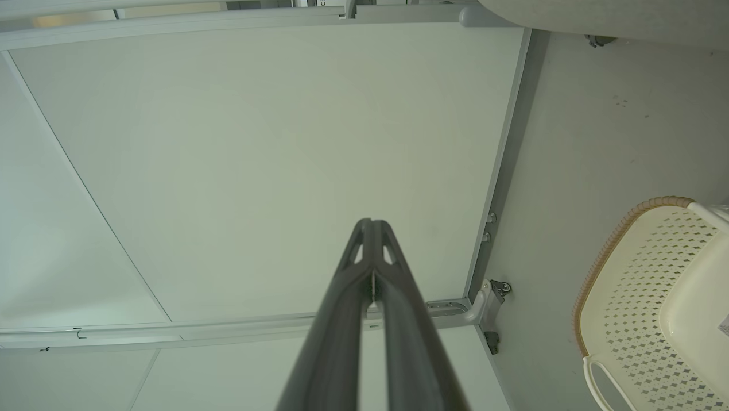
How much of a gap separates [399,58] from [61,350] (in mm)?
1529

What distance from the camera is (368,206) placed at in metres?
0.875

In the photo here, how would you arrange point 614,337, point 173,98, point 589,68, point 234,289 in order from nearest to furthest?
point 614,337 → point 589,68 → point 173,98 → point 234,289

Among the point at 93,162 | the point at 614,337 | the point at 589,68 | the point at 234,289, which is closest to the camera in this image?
the point at 614,337

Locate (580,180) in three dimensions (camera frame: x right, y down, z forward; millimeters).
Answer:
(473, -55, 610)

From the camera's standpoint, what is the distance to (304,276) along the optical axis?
1014mm

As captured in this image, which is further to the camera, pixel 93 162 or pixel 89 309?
pixel 89 309

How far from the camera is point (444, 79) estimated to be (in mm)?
692

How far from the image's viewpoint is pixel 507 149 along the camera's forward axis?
2.818 ft

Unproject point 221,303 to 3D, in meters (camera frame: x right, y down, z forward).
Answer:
(-0.540, 0.372, 1.057)

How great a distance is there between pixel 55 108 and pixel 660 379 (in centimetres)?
132.2

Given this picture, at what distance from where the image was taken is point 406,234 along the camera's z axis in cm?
94.5

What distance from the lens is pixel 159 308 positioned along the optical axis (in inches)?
41.37

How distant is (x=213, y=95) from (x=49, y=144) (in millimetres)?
474

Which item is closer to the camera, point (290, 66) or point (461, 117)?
point (290, 66)

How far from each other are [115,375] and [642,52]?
5.286 ft

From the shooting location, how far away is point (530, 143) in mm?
767

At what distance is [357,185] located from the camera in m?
0.834

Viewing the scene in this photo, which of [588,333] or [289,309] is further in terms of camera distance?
[289,309]

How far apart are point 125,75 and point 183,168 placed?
248 mm

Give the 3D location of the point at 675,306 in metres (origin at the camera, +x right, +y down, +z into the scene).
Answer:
(0.477, 0.154, 0.410)

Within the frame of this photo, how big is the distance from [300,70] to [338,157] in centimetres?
23.8

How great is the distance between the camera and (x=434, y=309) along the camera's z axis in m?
1.110
